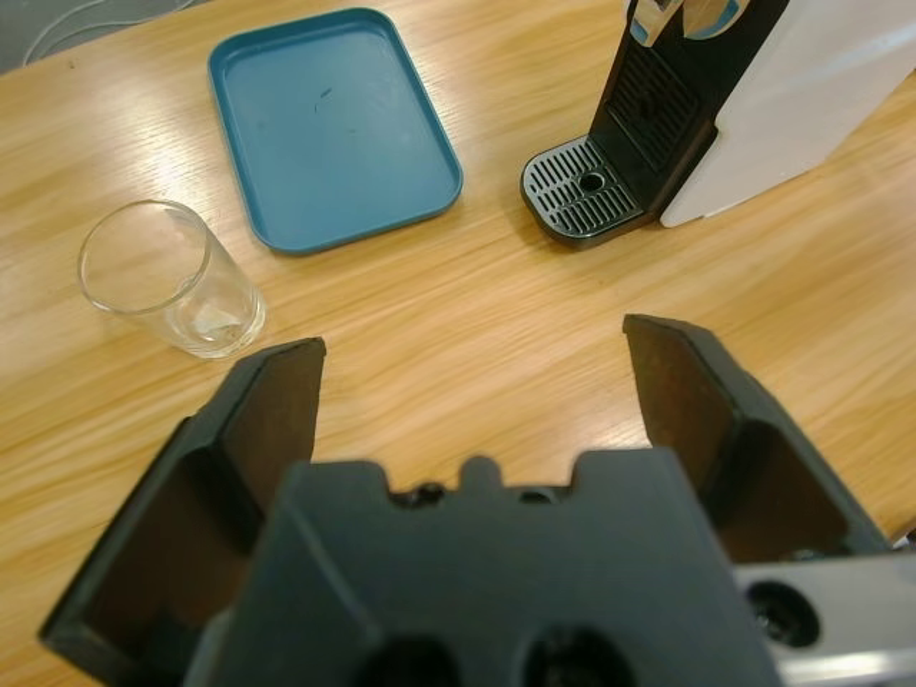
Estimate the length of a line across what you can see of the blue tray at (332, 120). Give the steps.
Real size ~ 17.3 cm
Edges: (233, 156), (429, 98)
Size in pixels = sqrt((429 - 233)**2 + (156 - 98)**2) = 204 px
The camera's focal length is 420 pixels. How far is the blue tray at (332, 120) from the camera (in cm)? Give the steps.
Distance from the camera = focal length * real size / size in pixels = 420 * 17.3 / 204 = 35.6 cm
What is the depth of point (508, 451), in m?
0.291
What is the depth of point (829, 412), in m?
0.310
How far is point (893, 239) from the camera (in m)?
0.360
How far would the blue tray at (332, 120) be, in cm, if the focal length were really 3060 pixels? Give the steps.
Distance from the camera = focal length * real size / size in pixels = 3060 * 17.3 / 204 = 259.5 cm
